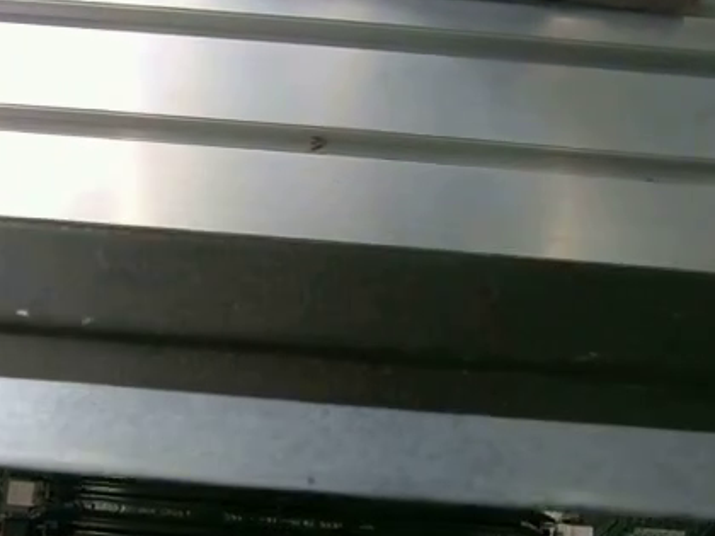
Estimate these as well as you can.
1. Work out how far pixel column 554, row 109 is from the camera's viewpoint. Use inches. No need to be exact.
It's roughly 10in from the lens.
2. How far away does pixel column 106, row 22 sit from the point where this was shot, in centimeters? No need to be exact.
About 24cm.
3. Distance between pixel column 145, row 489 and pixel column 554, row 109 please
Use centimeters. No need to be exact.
Roughly 18cm.
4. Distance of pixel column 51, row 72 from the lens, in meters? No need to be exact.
Somewhere near 0.23m.
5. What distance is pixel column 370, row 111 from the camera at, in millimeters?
Pixel column 370, row 111 sits about 238mm away.
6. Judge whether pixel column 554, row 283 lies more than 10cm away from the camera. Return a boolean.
false
